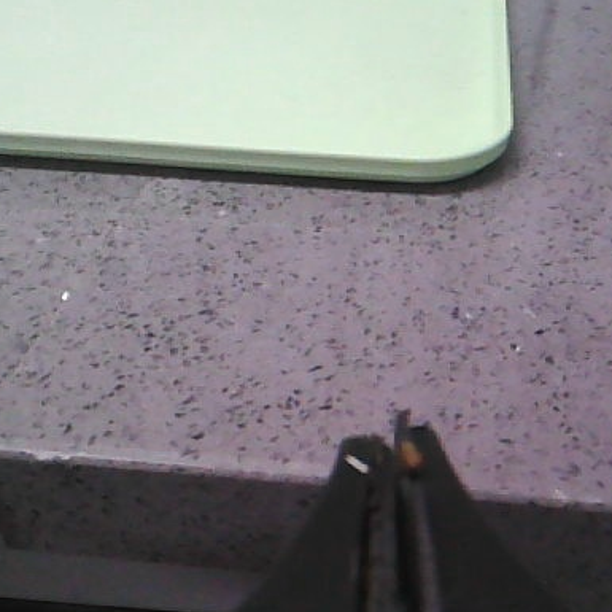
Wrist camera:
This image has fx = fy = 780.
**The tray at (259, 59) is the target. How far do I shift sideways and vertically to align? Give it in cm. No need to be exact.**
Left by 6 cm, up by 4 cm.

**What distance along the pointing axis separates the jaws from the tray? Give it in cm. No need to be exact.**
27 cm.

